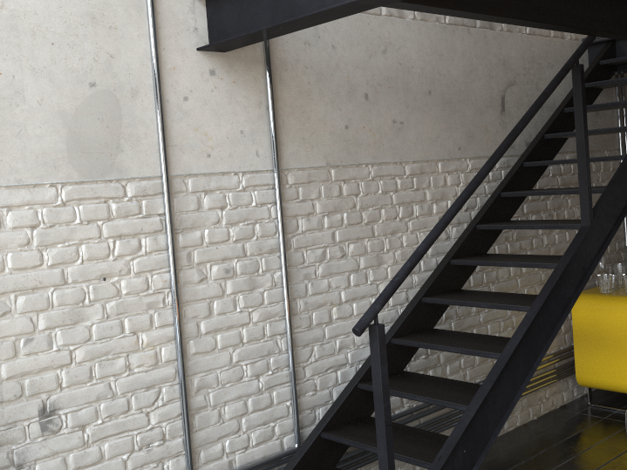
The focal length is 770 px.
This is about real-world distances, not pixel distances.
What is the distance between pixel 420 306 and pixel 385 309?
23cm

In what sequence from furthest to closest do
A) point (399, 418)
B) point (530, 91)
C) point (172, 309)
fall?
point (530, 91) > point (399, 418) > point (172, 309)

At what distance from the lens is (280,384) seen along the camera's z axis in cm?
365

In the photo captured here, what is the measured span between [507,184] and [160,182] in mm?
2117

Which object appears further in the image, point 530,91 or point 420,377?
point 530,91

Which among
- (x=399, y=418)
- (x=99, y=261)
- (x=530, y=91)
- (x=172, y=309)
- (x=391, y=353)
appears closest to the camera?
(x=99, y=261)

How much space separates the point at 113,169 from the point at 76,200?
19cm

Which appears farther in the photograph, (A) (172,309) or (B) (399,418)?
(B) (399,418)

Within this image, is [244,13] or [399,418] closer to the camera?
[244,13]

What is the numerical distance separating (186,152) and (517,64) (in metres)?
2.53

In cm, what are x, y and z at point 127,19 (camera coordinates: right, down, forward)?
(-74, -87, 313)

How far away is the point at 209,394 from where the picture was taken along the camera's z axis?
3410mm

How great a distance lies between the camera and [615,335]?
484 centimetres

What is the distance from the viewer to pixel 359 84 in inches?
156

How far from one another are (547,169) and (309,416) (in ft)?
8.02

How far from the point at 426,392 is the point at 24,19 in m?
2.21

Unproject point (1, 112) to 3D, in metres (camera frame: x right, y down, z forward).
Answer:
(-1.11, -0.44, 2.83)

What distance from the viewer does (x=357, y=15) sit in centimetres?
394

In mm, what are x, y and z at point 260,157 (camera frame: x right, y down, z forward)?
(-243, -357, 3556)

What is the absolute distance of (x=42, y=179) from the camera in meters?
2.92

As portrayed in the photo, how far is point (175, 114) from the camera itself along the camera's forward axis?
10.7 feet

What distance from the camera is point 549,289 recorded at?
11.4 feet

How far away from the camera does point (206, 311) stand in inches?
133
